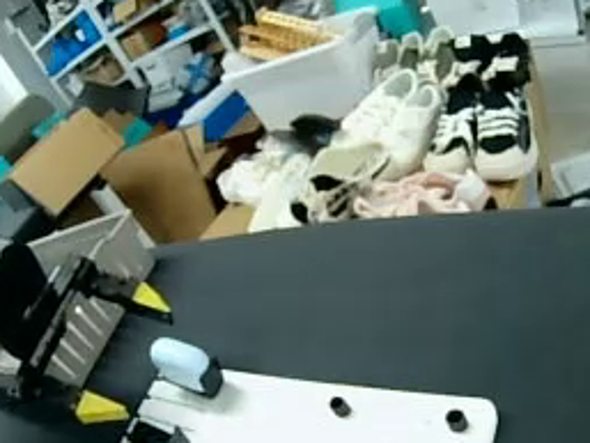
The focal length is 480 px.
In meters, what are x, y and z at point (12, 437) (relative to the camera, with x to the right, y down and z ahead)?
(-0.359, 0.246, 0.484)

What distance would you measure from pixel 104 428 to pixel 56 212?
107.7cm

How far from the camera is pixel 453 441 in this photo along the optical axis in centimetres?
24.6

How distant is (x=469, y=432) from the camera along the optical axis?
24.7 cm

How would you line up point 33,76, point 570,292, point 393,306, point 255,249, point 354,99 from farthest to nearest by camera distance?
1. point 33,76
2. point 354,99
3. point 255,249
4. point 393,306
5. point 570,292

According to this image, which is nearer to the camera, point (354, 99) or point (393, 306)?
point (393, 306)

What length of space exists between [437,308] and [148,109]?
393.3 cm

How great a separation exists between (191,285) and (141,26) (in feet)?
12.751

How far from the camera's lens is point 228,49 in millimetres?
3587

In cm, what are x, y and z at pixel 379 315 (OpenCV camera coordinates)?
(6.5, 7.2, 36.5)

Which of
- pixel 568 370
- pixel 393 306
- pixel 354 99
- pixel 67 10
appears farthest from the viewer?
pixel 67 10

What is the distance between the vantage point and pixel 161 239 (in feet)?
5.922

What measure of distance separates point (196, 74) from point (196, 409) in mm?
3548

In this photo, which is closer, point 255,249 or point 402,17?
point 255,249

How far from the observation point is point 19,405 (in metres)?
0.531

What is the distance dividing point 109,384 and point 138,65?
396.6cm

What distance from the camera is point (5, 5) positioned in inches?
164.75

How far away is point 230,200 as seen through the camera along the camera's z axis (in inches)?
47.05

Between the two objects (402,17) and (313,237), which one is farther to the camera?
(402,17)

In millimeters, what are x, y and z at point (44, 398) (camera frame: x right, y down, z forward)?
(-199, 127, 324)

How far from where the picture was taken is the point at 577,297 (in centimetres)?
28.9

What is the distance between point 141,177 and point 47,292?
1.432 m

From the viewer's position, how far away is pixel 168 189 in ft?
5.665
